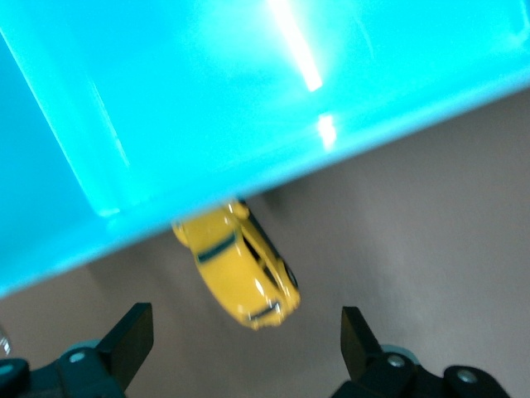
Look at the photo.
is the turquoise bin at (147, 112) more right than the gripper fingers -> No.
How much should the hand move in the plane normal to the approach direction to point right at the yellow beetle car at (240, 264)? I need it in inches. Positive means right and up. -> (-0.2, 0.9)
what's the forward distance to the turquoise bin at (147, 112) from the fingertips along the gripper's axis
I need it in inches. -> 2.3
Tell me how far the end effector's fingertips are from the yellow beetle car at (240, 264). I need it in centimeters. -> 3.9
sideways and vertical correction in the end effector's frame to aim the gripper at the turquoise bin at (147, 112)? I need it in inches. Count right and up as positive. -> (-2.7, 4.6)
